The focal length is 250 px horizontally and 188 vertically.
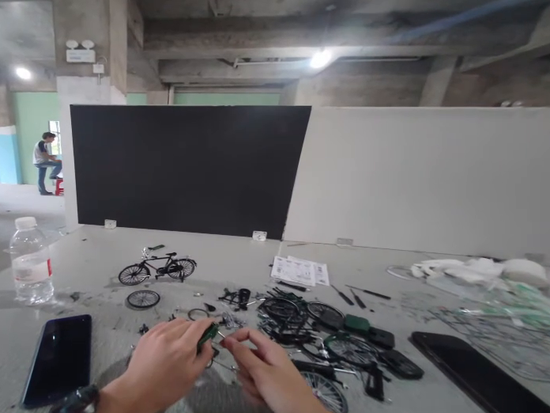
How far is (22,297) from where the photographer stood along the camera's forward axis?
0.343 metres

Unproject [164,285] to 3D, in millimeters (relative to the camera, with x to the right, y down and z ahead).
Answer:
(-242, 244, 527)

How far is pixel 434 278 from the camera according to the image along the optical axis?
909mm

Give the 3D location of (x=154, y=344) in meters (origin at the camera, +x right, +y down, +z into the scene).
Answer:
(-0.137, 0.221, 0.273)

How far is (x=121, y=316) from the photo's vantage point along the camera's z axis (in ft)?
1.277

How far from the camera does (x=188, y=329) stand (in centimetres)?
29.9

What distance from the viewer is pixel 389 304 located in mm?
701

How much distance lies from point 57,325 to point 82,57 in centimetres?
231.6

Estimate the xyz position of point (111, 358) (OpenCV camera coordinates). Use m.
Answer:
(-0.228, 0.300, 0.311)

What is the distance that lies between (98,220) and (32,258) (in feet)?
1.612

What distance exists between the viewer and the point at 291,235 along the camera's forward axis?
1017 mm

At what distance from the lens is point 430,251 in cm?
120.7

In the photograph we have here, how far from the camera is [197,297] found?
512mm

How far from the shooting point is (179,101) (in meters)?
4.722
